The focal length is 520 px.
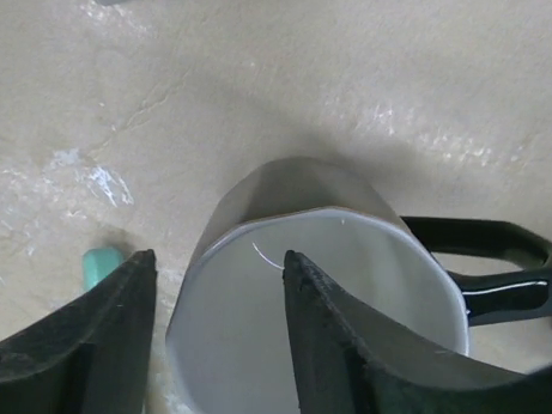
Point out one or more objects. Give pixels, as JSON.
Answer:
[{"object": "black handle", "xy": [501, 265]}, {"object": "mug", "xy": [393, 265]}]

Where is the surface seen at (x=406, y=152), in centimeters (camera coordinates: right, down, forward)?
(5.9, -2.5, 24.5)

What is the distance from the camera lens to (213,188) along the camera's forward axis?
0.25 meters

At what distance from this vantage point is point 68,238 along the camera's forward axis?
258 mm

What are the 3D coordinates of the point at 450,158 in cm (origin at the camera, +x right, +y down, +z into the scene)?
(7.9, -2.2, 24.6)

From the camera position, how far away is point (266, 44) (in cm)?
23.0

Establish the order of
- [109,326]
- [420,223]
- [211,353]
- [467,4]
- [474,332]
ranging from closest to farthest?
[109,326]
[211,353]
[420,223]
[467,4]
[474,332]

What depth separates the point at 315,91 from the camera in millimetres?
236

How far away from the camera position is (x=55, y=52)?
0.23 metres

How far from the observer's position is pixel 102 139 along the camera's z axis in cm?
24.3

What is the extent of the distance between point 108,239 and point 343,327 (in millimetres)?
193

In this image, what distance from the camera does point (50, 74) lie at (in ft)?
0.77

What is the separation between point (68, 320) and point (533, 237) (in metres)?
0.15

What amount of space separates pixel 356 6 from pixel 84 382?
0.20 meters

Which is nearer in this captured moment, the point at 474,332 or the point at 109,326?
the point at 109,326

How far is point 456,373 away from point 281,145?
184mm

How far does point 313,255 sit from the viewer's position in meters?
0.25

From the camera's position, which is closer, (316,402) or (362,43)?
(316,402)
